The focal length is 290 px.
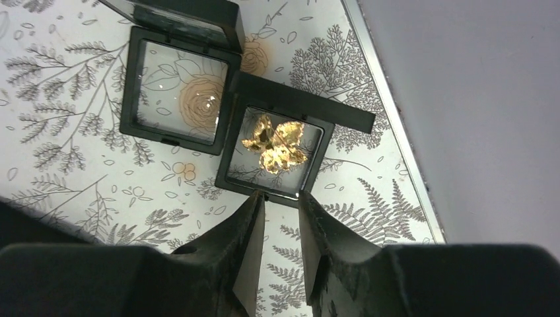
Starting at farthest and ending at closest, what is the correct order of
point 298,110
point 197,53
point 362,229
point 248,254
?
1. point 362,229
2. point 197,53
3. point 298,110
4. point 248,254

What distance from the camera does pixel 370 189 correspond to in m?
0.23

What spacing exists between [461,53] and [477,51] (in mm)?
12

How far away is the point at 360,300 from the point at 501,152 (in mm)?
238

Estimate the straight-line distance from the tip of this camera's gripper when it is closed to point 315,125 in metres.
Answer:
0.07

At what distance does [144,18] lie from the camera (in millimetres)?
146

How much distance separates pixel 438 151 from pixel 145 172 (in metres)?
0.22

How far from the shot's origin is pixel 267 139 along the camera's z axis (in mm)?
195

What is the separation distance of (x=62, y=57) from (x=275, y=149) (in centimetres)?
15.2

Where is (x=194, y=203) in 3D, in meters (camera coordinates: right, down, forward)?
(-0.068, 0.032, 0.219)

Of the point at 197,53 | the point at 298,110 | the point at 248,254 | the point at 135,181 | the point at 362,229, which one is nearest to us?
the point at 248,254

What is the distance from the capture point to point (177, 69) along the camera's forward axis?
19.1 centimetres

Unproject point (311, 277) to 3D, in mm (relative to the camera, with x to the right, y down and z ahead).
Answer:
(10, 40, 97)

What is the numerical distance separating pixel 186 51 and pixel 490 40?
0.683 feet

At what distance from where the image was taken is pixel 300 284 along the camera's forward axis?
0.25 meters

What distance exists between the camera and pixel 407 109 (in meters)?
0.21

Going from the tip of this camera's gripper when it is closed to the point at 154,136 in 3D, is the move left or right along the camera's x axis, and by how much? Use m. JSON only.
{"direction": "left", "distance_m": 0.087}

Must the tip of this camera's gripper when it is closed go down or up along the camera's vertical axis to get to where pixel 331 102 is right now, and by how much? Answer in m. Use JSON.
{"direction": "up", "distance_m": 0.045}

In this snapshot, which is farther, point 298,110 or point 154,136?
point 154,136

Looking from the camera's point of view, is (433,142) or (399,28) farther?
(433,142)

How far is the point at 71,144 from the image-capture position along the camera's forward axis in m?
0.20

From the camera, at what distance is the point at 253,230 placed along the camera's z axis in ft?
0.34

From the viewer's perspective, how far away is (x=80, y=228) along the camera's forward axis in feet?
0.72

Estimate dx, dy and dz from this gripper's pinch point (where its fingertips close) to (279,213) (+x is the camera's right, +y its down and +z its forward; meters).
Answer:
(-0.002, 0.023, 0.077)

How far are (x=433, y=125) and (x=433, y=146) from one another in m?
0.02

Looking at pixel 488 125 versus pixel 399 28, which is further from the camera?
pixel 488 125

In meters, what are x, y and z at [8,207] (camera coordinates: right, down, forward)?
(-0.202, 0.034, 0.208)
